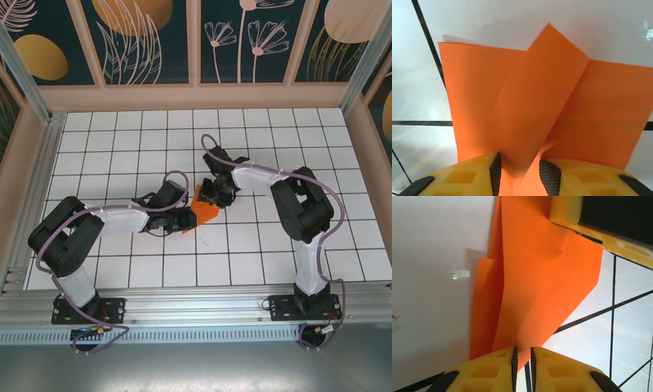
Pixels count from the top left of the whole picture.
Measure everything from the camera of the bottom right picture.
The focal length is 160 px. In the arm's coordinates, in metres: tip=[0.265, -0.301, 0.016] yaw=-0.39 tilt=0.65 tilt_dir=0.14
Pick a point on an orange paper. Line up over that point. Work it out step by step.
Orange paper: pixel (534, 286)
Where the gripper would land: (518, 349)
Offset right in the picture ≈ 0.011 m
Offset up in the picture ≈ 0.039 m
Picture right, in the arm's axes = (cos(yaw), sin(yaw)) = (cos(-0.39), sin(-0.39)) = (0.925, -0.380)
Picture up, in the arm's axes = (-sin(yaw), cos(yaw)) = (0.380, 0.925)
Move = offset right × picture right + offset up × picture up = 0.011 × (0.925, -0.380) + 0.039 × (0.380, 0.925) = (0.025, 0.032) m
Goal = tip + move = (0.265, -0.301) + (0.025, 0.032) = (0.290, -0.269) m
Length of the move = √(0.025² + 0.032²) = 0.041 m
Lined up before moving (within 0.02 m)? 0.041 ≥ 0.02, so no
